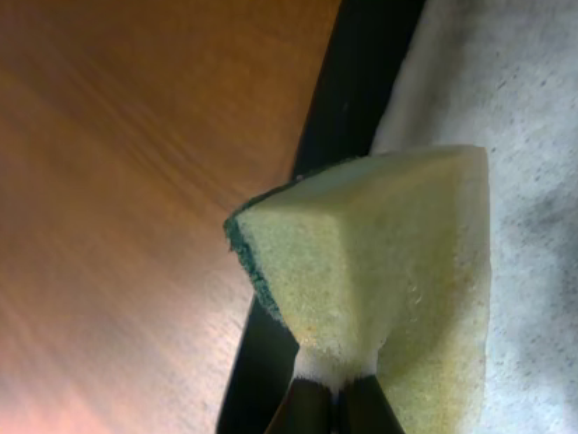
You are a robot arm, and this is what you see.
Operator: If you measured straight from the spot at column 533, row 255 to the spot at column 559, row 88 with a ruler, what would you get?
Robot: Approx. 5.3 cm.
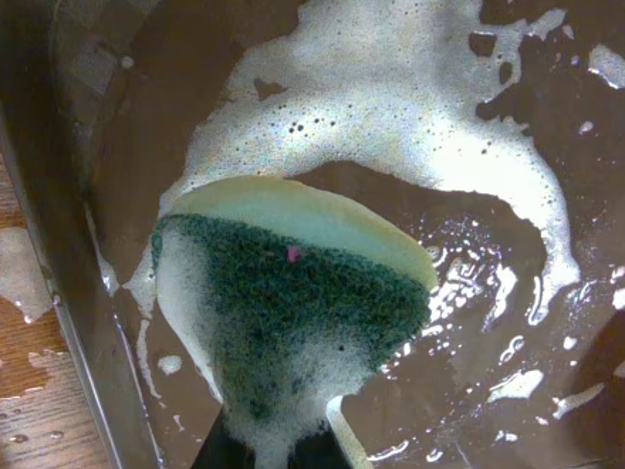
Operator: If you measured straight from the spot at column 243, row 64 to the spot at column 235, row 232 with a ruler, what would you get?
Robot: Approx. 7.8 cm.
